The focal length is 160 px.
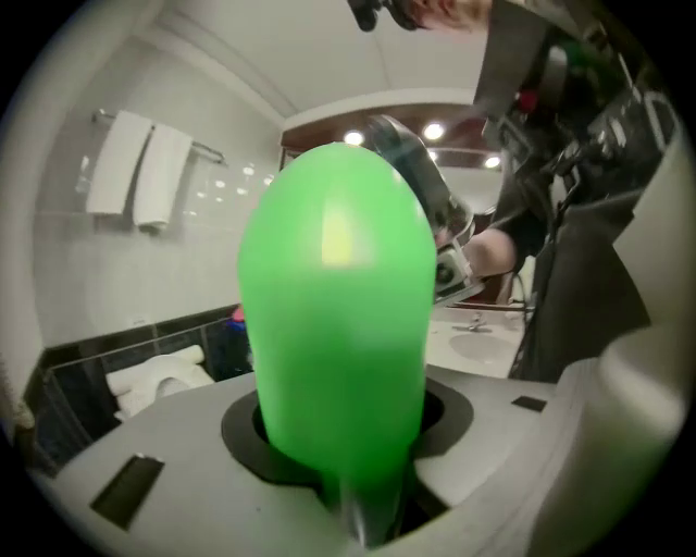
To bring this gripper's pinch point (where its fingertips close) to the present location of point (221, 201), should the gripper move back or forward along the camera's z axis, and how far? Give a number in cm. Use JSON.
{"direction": "forward", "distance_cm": 55.3}

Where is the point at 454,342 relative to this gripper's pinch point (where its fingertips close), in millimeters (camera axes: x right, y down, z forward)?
(545, 296, 603)

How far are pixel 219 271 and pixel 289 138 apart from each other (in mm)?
1001

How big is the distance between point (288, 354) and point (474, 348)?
936 mm

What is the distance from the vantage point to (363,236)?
0.052 meters

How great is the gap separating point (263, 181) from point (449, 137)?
4.031 feet

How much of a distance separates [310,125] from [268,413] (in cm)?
136.4

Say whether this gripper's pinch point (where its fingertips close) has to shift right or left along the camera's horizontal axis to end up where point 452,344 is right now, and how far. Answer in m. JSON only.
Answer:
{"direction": "right", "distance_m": 0.527}

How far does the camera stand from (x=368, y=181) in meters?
0.056

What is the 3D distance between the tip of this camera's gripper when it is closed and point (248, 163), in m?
1.114

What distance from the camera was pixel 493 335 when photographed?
73.5 centimetres

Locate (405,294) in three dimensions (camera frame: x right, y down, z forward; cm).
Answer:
(2.0, 0.7, 5.4)

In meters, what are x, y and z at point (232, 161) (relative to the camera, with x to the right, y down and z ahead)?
(-0.603, -0.598, 0.665)

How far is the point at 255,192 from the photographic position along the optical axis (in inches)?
33.66

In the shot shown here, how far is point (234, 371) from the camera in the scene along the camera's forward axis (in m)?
0.765

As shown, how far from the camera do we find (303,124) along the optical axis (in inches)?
35.03

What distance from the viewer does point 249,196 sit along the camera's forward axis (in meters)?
0.822

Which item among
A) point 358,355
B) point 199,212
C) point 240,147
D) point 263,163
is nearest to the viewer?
point 358,355

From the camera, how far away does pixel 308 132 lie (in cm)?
88.2

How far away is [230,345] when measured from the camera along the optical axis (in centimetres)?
72.6

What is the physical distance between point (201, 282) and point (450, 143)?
64.97 inches

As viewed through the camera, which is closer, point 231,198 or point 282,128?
point 231,198

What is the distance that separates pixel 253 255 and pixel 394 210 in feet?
0.179

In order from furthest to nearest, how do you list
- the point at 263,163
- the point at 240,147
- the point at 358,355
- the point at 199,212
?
the point at 263,163, the point at 240,147, the point at 199,212, the point at 358,355

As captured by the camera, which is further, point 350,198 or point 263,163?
point 263,163

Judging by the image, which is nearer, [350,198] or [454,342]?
[350,198]

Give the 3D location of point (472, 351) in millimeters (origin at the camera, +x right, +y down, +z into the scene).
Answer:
(593, 366, 612)
